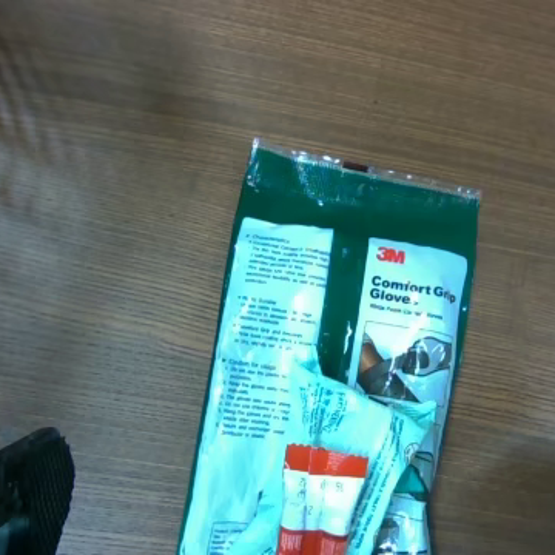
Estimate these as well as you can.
1. find the forward offset of the green glove package from the fingertips along the gripper's axis
Report lengths in mm.
Approx. 161 millimetres.
2. Quick one: lateral offset from the jaws to the green glove package, in mm?
Right 5 millimetres.
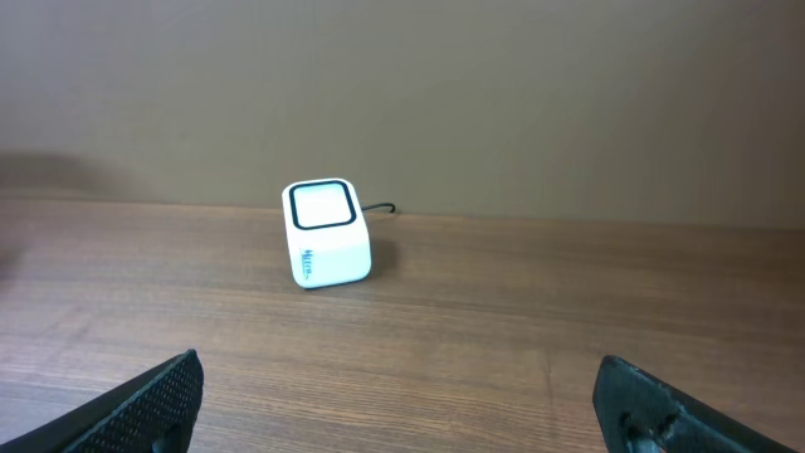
3. find the forward offset of the white barcode scanner from the fingertips along the gripper's axis
Report lengths in mm.
Approx. 348 millimetres.
4. Quick one: lateral offset from the jaws to the white barcode scanner, in mm?
Left 85 millimetres.
